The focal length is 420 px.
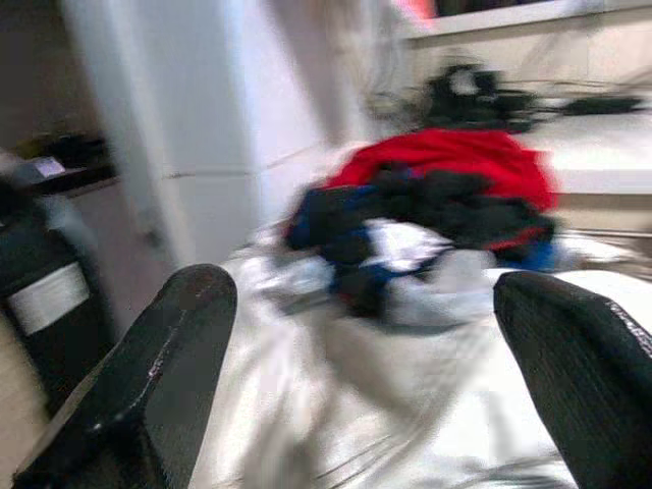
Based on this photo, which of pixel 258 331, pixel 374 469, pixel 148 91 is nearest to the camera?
pixel 374 469

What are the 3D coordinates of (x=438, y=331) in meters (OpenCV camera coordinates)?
(0.060, 0.048, 0.227)

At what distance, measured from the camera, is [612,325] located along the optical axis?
67mm

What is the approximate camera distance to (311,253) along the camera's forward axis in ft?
0.984

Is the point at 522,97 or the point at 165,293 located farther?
the point at 522,97

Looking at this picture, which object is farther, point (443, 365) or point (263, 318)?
point (263, 318)

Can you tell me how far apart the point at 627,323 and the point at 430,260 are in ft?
0.650

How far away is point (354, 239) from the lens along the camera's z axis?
284 millimetres

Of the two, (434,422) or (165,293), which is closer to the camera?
(165,293)

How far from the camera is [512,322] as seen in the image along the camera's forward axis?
95mm

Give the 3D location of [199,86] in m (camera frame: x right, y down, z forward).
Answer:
(-0.130, -0.158, 0.412)

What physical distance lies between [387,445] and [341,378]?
0.146ft

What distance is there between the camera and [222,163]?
440 millimetres

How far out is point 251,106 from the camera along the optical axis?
44.1cm

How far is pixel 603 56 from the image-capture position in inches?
33.64

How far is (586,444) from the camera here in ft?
0.227

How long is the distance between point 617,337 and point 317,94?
1.937 ft

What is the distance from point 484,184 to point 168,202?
1.137ft

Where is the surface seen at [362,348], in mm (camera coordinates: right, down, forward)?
(18, 58, 230)

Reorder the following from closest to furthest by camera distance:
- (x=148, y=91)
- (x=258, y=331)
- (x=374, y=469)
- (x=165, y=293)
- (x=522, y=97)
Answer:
(x=165, y=293)
(x=374, y=469)
(x=258, y=331)
(x=148, y=91)
(x=522, y=97)

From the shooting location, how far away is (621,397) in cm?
6.1

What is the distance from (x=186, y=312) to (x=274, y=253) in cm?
23.9

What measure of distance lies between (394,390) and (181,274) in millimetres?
145
